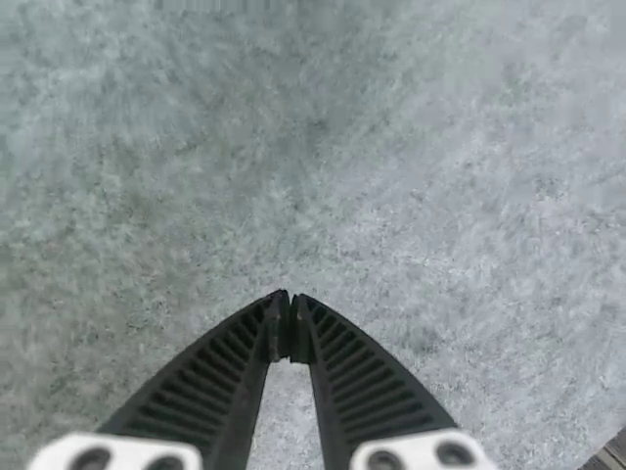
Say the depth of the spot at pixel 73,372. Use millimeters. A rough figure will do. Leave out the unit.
178

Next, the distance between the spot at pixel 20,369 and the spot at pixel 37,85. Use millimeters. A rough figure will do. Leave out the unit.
109

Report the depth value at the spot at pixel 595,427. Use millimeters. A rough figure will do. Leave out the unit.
212

